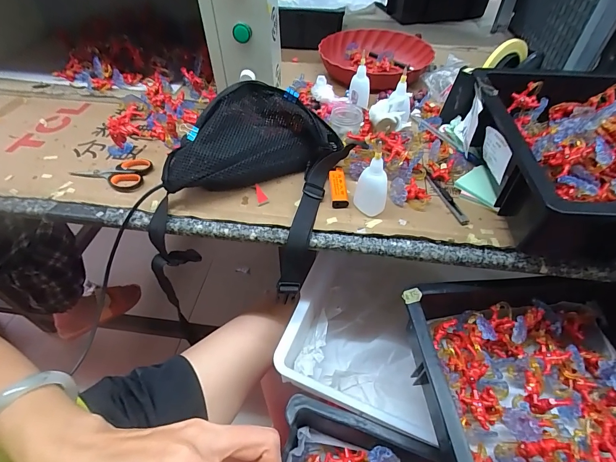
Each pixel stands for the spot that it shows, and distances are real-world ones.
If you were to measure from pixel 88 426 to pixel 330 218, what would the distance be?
1.067 feet

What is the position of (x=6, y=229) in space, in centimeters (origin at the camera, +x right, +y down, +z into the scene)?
(-60.5, -0.4, 67.1)

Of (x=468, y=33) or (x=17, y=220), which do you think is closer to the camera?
(x=17, y=220)

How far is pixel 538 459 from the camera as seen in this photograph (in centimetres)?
38.2

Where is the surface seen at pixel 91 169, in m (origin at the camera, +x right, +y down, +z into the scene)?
(-0.350, -0.100, 0.541)

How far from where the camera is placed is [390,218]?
0.450m

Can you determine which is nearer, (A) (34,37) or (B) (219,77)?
(B) (219,77)

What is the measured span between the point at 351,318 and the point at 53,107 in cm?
74.7

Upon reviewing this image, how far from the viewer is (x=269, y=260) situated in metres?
1.313

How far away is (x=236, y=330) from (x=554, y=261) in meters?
0.472

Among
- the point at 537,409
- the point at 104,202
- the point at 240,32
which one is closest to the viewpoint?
the point at 537,409

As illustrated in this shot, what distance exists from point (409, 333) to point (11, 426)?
540mm

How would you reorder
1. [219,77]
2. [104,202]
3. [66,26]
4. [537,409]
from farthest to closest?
[66,26], [219,77], [104,202], [537,409]

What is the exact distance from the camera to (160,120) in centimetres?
60.3

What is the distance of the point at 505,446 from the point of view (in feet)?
1.266

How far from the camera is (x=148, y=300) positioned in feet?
3.610

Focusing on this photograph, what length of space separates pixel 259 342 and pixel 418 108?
1.713 ft

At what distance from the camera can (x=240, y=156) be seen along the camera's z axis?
458 mm

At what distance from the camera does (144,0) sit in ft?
2.743

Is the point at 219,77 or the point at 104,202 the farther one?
the point at 219,77

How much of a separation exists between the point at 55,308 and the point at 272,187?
0.753 m

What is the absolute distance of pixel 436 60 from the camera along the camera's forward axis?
897 mm

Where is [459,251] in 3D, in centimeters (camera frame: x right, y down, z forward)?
(19.4, 2.6, 42.6)
